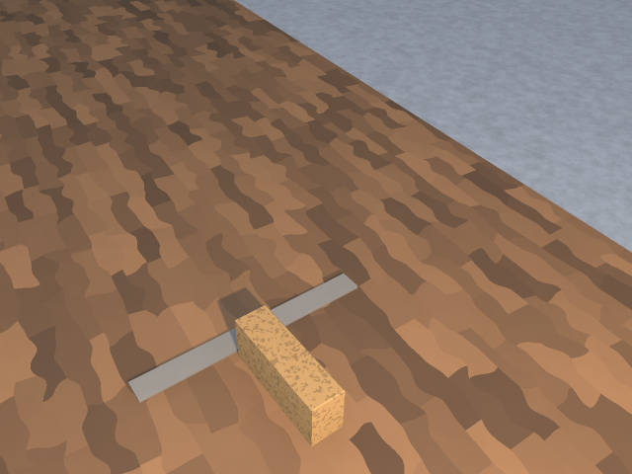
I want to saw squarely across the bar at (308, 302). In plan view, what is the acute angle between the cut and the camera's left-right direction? 53 degrees
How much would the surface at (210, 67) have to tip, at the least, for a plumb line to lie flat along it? 90 degrees
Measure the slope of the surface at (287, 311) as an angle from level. 0 degrees
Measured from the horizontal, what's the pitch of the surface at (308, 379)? 0 degrees
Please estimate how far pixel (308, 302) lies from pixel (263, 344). 10 cm
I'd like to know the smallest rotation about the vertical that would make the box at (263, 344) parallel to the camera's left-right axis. 53 degrees
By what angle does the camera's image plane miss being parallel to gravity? 39 degrees
